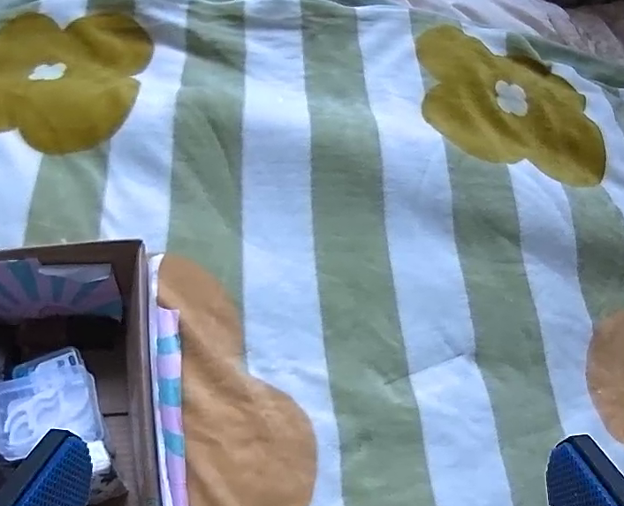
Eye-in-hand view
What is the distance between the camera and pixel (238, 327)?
47.4 cm
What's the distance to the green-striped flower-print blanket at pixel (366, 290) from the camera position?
50.3 cm
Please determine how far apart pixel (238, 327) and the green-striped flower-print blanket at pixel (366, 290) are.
12.3 cm
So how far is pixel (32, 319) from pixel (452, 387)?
38.2 cm
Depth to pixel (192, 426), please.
41.2 cm
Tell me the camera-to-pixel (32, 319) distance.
44.4 cm
